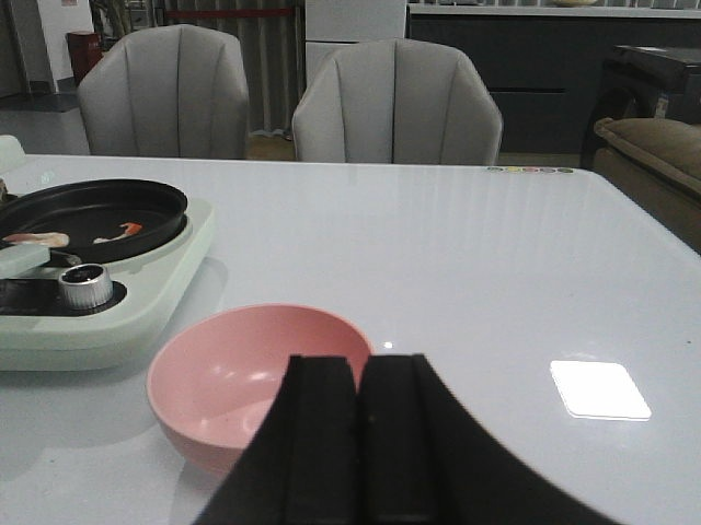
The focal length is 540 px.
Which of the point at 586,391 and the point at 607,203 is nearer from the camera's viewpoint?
the point at 586,391

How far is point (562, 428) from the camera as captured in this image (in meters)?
0.364

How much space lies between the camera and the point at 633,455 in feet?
1.125

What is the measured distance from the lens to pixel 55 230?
1.655ft

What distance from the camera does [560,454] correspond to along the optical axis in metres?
0.343

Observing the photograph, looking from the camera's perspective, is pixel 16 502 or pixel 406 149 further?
pixel 406 149

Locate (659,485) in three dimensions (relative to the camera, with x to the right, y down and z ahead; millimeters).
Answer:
(186, 140, 323)

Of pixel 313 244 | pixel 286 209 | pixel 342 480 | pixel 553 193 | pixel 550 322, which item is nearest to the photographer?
pixel 342 480

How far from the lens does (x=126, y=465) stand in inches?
13.04

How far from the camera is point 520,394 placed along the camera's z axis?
39.5cm

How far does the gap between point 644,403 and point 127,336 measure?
365 mm

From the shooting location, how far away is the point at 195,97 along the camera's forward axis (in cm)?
159.0

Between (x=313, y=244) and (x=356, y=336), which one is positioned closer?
(x=356, y=336)

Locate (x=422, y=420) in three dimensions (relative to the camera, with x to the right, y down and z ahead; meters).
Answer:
(0.013, 0.029, 0.091)

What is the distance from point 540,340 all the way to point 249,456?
1.372 feet

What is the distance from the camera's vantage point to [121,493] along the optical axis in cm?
31.2

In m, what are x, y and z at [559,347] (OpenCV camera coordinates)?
(0.175, 0.080, 0.448)

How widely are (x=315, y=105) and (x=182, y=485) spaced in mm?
1052

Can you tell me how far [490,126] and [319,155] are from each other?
395 millimetres

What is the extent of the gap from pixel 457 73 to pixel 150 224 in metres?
0.954

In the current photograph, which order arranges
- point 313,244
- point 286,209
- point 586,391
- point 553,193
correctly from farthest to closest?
point 553,193, point 286,209, point 313,244, point 586,391

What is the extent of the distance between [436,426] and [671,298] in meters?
0.530

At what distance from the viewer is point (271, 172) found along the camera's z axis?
86.9 centimetres
